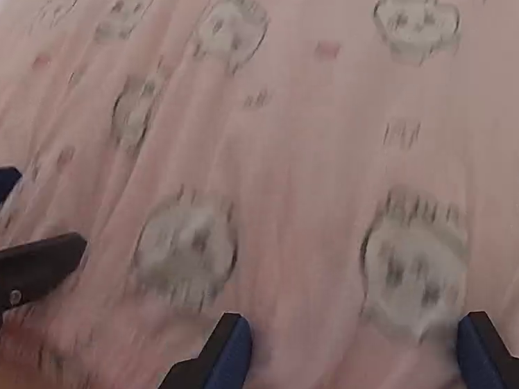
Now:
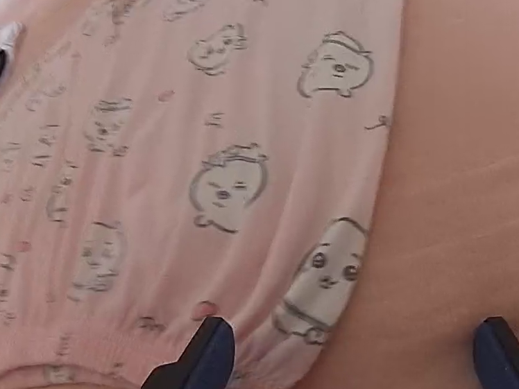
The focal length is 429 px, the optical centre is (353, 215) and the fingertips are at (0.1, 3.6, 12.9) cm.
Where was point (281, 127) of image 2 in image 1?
[495, 210]
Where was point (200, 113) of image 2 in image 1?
[381, 109]
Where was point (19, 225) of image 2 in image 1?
[51, 109]
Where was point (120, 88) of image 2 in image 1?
out of view
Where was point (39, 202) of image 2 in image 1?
[94, 93]
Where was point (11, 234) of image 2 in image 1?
[37, 116]
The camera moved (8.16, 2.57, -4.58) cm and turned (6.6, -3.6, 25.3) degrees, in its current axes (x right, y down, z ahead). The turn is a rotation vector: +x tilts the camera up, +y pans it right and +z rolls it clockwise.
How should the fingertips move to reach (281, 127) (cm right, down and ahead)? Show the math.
Match in image 1: (495, 210)
Lens distortion: small
With the camera's turn undone = (495, 210) rotated by (-6.6, 3.6, -25.3) degrees = (519, 191)
Parallax in x = 519 − 281 = 238 px
Pixels from centre = 519 − 353 = 166 px
Depth = (focal length × move right − pixels from centre × move ahead) ÷ parallax = (429 × 8.16 − 166 × (-4.58)) ÷ 238 = (3500.64 − (-760.28)) ÷ 238 = 4260.92 ÷ 238 = 17.9 cm
Right of the camera = (x − centre x) × depth ÷ focal length = (281 − 353) × 17.9 ÷ 429 = -3.0 cm
Down from the camera = (y − centre y) × depth ÷ focal length = (127 − 215) × 17.9 ÷ 429 = -3.7 cm
From the fingertips = (right, down, depth) − fingertips = (-3.0, -3.7, 17.9) − (0.1, 3.6, 12.9) = (-3.1, -7.3, 5.0) cm
Would closing now pinch that exact spot? no
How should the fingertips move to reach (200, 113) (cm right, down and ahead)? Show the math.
Match in image 1: (381, 109)
Lens distortion: large, but it has little effect on this depth
With the camera's turn undone = (381, 109) rotated by (-6.6, 3.6, -25.3) degrees = (370, 151)
Parallax in x = 370 − 200 = 170 px
Pixels from centre = 370 − 353 = 17 px
Depth = (focal length × move right − pixels from centre × move ahead) ÷ parallax = (429 × 8.16 − 17 × (-4.58)) ÷ 170 = (3500.64 − (-77.86)) ÷ 170 = 3578.5 ÷ 170 = 21.1 cm
Right of the camera ≈ -8.0 cm
Down from the camera ≈ -5.4 cm
From the fingertips = (right, down, depth) − fingertips = (-8.0, -5.4, 21.1) − (0.1, 3.6, 12.9) = (-8.1, -9.0, 8.2) cm
Would closing now pinch that exact spot? no
